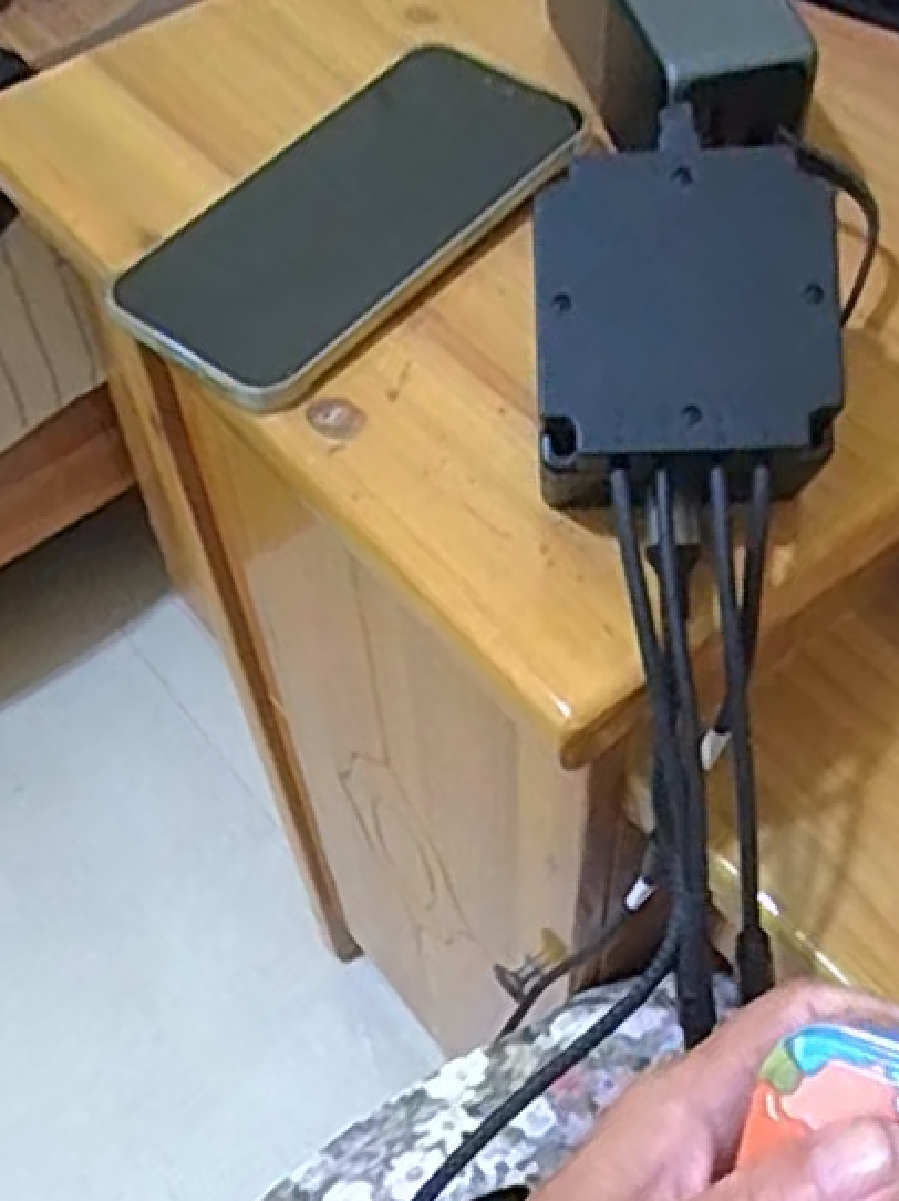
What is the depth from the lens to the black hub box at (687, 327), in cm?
34.5
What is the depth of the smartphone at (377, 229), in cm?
42.7
